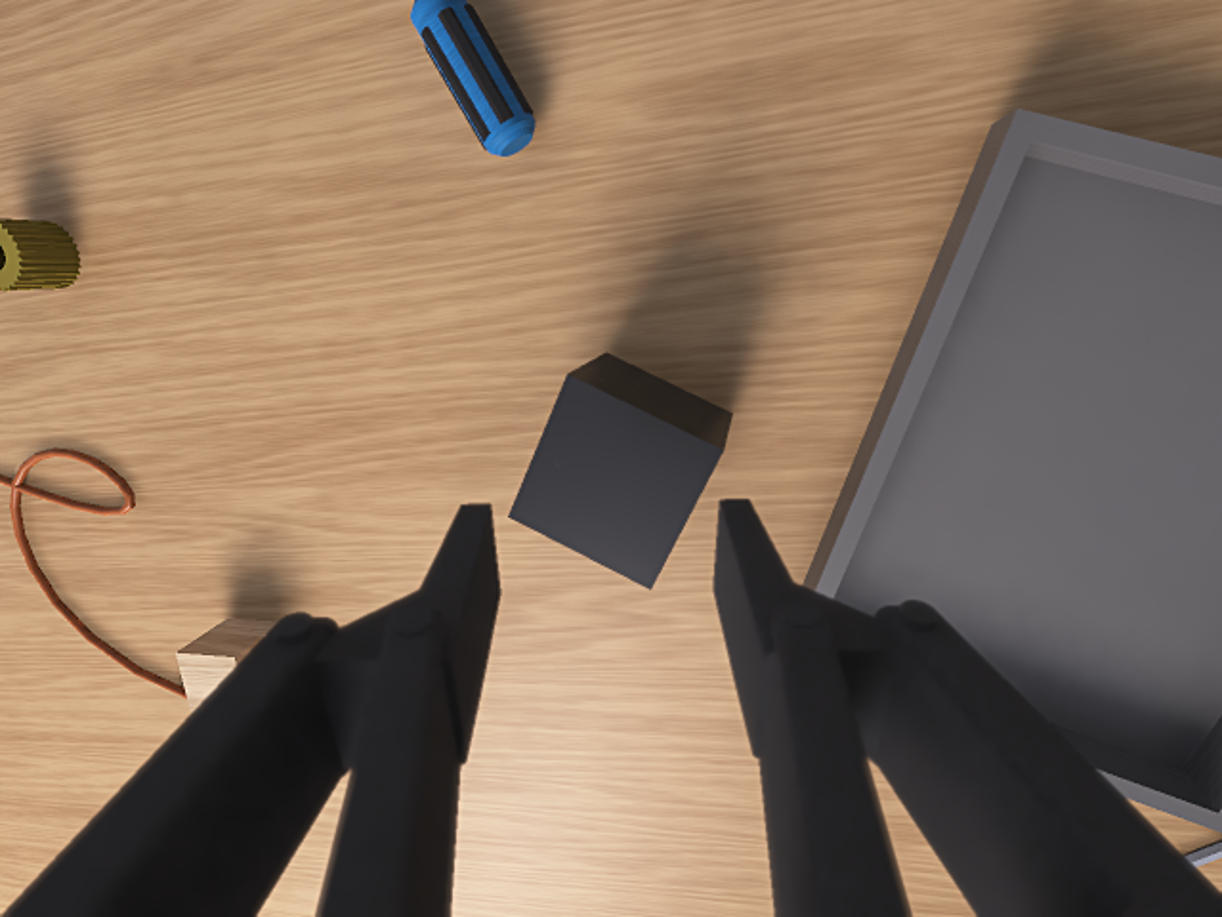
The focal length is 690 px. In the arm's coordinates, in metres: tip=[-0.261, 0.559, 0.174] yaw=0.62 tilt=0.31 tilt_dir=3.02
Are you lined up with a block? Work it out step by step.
Block: at (621, 467)
Where the gripper would land: (667, 441)
Gap right in the image ~ -0.014 m
Gap up in the image ~ -0.009 m
Image right, in the arm's axes = (cos(yaw), sin(yaw)) = (cos(0.62), sin(0.62)) = (0.814, 0.581)
Image up, in the arm's axes = (-sin(yaw), cos(yaw)) = (-0.581, 0.814)
Move = gap right * image right + gap up * image up = -0.014 * (0.814, 0.581) + (-0.009) * (-0.581, 0.814) = (-0.006, -0.015) m
Goal = tip + move = (-0.261, 0.559) + (-0.006, -0.015) = (-0.267, 0.544) m
Length of the move = sqrt((-0.006)**2 + (-0.015)**2) = 0.016 m
Lined up (within 0.02 m)? 0.016 < 0.02, so yes
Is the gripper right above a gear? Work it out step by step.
Gear: at (37, 256)
Where the gripper would land: (667, 441)
Gap right in the image ~ -0.251 m
Gap up in the image ~ 0.054 m
Image right, in the arm's axes = (cos(yaw), sin(yaw)) = (cos(0.62), sin(0.62)) = (0.814, 0.581)
Image up, in the arm's axes = (-sin(yaw), cos(yaw)) = (-0.581, 0.814)
Move = gap right * image right + gap up * image up = -0.251 * (0.814, 0.581) + 0.054 * (-0.581, 0.814) = (-0.236, -0.102) m
Goal = tip + move = (-0.261, 0.559) + (-0.236, -0.102) = (-0.497, 0.457) m
Length of the move = sqrt((-0.236)**2 + (-0.102)**2) = 0.257 m
Lined up (within 0.02 m)? 0.257 >= 0.02, so no
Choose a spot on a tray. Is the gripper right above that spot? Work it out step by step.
Tray: at (1064, 451)
Where the gripper would land: (667, 441)
Gap right in the image ~ 0.120 m
Gap up in the image ~ -0.011 m
Image right, in the arm's axes = (cos(yaw), sin(yaw)) = (cos(0.62), sin(0.62)) = (0.814, 0.581)
Image up, in the arm's axes = (-sin(yaw), cos(yaw)) = (-0.581, 0.814)
Move = gap right * image right + gap up * image up = 0.120 * (0.814, 0.581) + (-0.011) * (-0.581, 0.814) = (0.104, 0.061) m
Goal = tip + move = (-0.261, 0.559) + (0.104, 0.061) = (-0.157, 0.620) m
Length of the move = sqrt(0.104**2 + 0.061**2) = 0.121 m
Lined up (within 0.02 m)? 0.121 >= 0.02, so no
